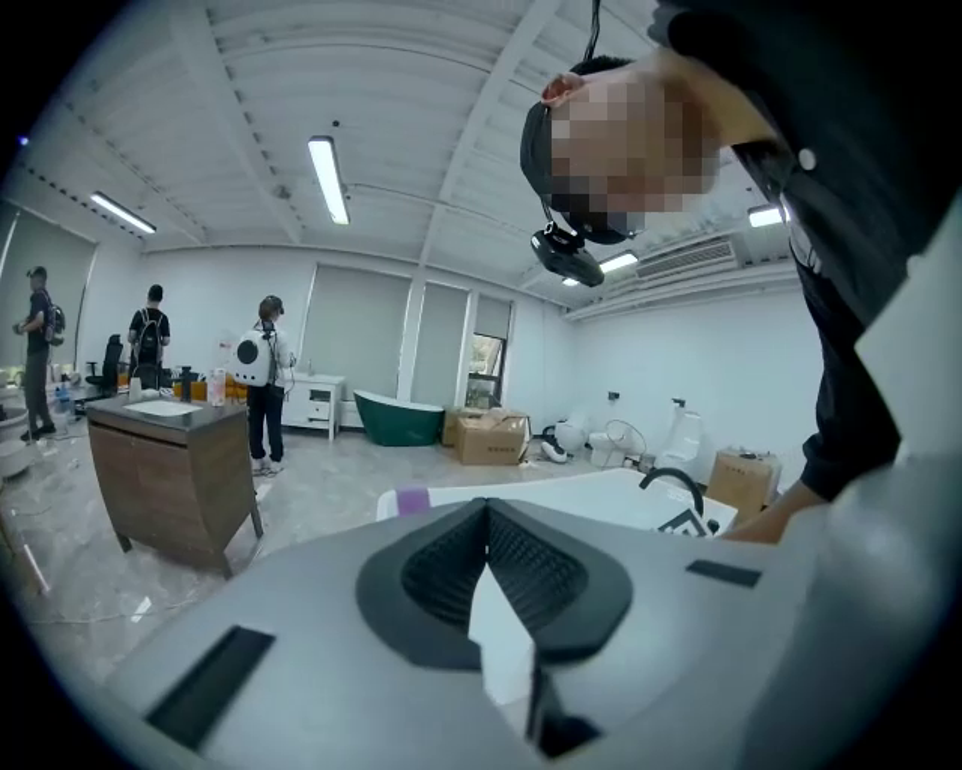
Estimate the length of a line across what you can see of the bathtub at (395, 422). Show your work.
True size ~ 109.2 cm
Opposite edges: (359, 415), (439, 431)
Size in the image = sqrt((439 - 359)**2 + (431 - 415)**2) = 82 px
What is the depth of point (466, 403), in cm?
411.1
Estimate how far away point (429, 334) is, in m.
3.63
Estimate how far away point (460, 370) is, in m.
3.84
